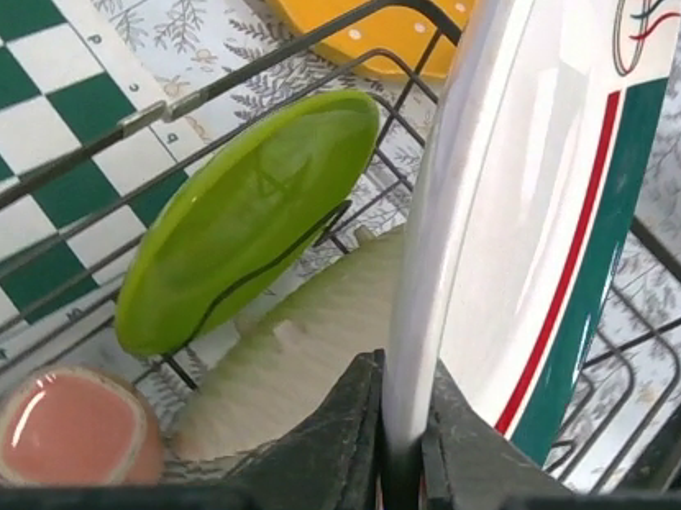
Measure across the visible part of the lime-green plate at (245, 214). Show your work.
Physical span ≈ 14.0 cm
Edges: (119, 342), (366, 95)
Span in pixels = √((366 − 119)² + (342 − 95)²) = 349 px
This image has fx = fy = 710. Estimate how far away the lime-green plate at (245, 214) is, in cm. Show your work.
Depth = focal length × physical span / span in pixels = 710 × 14.0 / 349 = 28.5 cm
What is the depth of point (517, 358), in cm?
22.6
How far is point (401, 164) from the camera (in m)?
0.45
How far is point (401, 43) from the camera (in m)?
0.47
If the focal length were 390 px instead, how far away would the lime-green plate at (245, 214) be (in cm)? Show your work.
Depth = focal length × physical span / span in pixels = 390 × 14.0 / 349 = 15.6 cm
